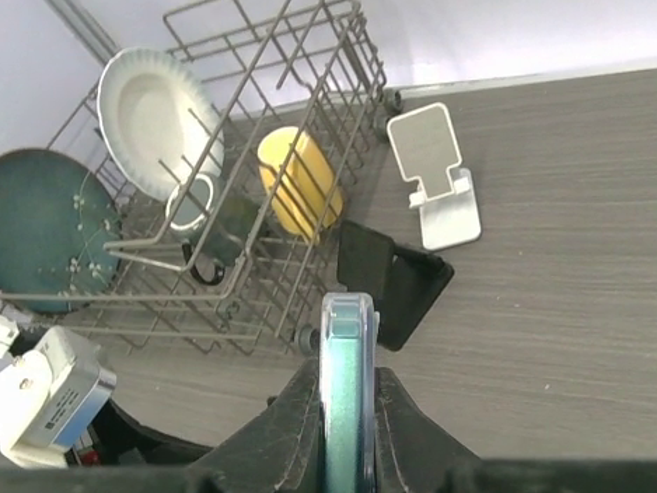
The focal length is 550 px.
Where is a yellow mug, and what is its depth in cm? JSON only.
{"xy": [307, 188], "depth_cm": 58.5}
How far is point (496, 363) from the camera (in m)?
0.516
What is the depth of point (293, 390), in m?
0.119
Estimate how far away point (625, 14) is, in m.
0.620
